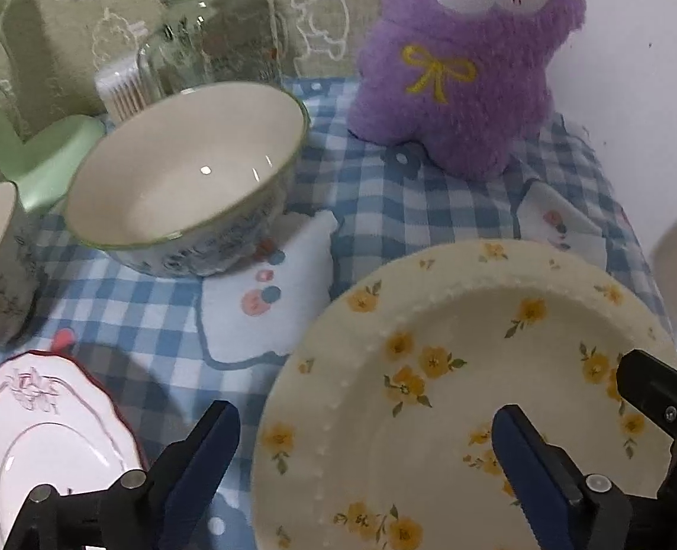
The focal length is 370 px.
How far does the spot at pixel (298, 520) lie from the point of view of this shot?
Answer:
10.2cm
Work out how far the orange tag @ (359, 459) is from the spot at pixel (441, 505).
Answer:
I can't answer that: there isn't an orange tag in the photo.
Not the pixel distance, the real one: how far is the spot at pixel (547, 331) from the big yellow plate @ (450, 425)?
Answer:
6.4cm
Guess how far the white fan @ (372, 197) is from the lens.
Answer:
The camera can't see the white fan from here.
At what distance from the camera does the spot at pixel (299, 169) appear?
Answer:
23.8cm
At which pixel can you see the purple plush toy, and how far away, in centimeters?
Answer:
(470, 34), 16.1cm
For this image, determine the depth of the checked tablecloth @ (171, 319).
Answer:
18.0cm
